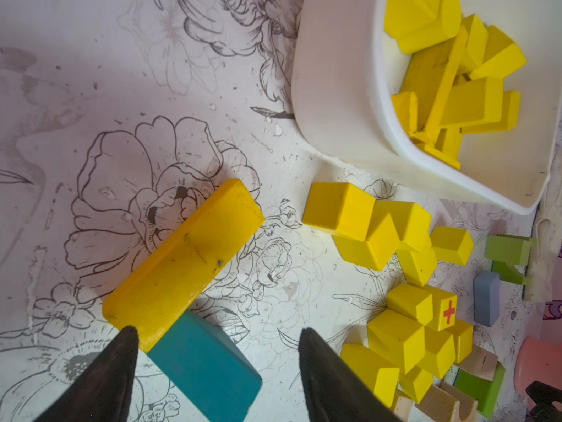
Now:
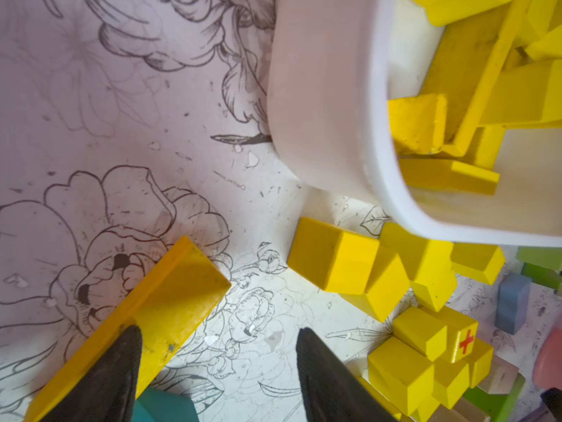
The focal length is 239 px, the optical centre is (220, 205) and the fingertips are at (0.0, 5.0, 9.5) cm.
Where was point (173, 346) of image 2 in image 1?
[220, 262]
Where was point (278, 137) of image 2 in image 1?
[299, 112]
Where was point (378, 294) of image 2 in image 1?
[376, 243]
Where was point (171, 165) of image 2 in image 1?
[222, 124]
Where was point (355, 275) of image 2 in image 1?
[358, 222]
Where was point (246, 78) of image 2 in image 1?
[276, 69]
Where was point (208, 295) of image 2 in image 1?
[248, 223]
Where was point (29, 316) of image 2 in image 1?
[112, 224]
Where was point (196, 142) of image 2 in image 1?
[240, 109]
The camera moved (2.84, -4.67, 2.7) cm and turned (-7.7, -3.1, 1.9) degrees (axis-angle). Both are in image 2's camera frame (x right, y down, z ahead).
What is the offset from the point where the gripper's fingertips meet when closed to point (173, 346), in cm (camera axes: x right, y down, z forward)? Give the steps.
In image 1: (220, 262)
Lens distortion: small
Without the rotation = (220, 262) rotated by (7.7, 3.1, -1.9) degrees = (234, 229)
Shift in y = 229 − 346 = -117 px
Pixels from centre = 229 − 205 = 24 px
Depth = (focal length × move down − pixels from centre × move ahead) / shift = (239 × (-4.67) − 24 × 2.7) / (-117) = (-1116.13 − 64.8) / (-117) = -1180.93 / (-117) = 10.1 cm
Right of the camera ≈ -2.0 cm
Down from the camera ≈ 5.6 cm
Offset = (right, down, depth) − fingertips = (-2.0, 5.6, 10.1) − (0.0, 5.0, 9.5) = (-2.0, 0.6, 0.6) cm
Between the fingers? yes
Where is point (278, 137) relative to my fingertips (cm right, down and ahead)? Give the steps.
In image 1: (299, 112)
Lens distortion: small
Without the rotation = (299, 112) rotated by (7.7, 3.1, -1.9) degrees = (315, 67)
Shift in y = 67 − 137 = -70 px
Pixels from centre = 67 − 205 = -138 px
Depth = (focal length × move down − pixels from centre × move ahead) / shift = (239 × (-4.67) − (-138) × 2.7) / (-70) = (-1116.13 − (-372.6)) / (-70) = -743.53 / (-70) = 10.6 cm
Right of the camera = (x − centre x) × depth / focal length = (278 − 220) × 10.6 / 239 = 2.6 cm
Down from the camera = (y − centre y) × depth / focal length = (137 − 205) × 10.6 / 239 = -3.0 cm
Offset = (right, down, depth) − fingertips = (2.6, -3.0, 10.6) − (0.0, 5.0, 9.5) = (2.6, -8.0, 1.1) cm
Between the fingers? no
